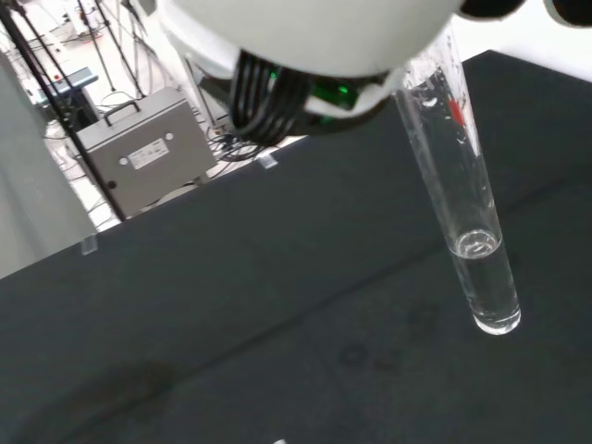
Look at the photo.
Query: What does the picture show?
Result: A clear test tube partly filled with clear liquid is held above a dark surface, beneath a white piece of robotic equipment.
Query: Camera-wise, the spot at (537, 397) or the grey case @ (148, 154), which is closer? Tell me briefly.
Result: The nearer one is the spot at (537, 397).
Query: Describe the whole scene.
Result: A clear tube holding some colourless liquid hangs at a slant over a black surface, with a white device with dark cables and a green glow at the top of the view. Beyond the edge of the surface, a grey case with a handle and a white label sits on the floor among many cables. A plain grey panel is at the left.
